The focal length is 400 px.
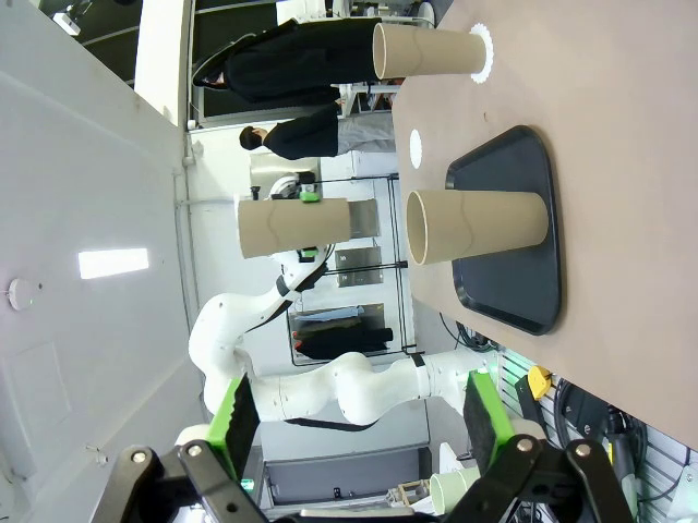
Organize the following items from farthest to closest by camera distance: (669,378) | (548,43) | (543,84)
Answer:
(543,84) > (548,43) > (669,378)

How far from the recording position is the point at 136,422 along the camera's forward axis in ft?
8.98

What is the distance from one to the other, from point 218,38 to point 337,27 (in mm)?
3159

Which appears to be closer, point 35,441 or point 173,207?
point 35,441

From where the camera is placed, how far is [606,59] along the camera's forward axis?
27.6cm

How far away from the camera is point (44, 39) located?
1.58 metres

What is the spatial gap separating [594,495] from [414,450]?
5001 mm

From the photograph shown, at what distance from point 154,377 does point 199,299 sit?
4.693 ft

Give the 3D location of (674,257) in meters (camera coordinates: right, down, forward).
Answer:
(0.261, -0.010, 0.245)

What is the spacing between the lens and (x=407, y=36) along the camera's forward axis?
472mm

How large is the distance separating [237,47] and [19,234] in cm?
178.1

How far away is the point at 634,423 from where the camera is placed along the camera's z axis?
421mm

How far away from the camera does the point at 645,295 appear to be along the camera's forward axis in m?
0.28

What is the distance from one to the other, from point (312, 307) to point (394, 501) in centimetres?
220.1

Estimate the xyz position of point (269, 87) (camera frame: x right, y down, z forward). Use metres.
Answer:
(-0.534, -1.208, 2.407)

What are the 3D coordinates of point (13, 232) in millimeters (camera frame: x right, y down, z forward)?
(-1789, -200, 1554)

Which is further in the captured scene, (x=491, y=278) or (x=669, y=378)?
(x=491, y=278)

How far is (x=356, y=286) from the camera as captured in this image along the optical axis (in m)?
4.35

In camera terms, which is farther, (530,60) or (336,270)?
(336,270)

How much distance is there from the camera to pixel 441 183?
2.599ft

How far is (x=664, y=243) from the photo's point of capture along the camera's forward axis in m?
0.26

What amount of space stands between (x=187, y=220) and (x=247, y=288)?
108.1cm

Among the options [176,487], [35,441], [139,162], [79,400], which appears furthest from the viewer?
[139,162]
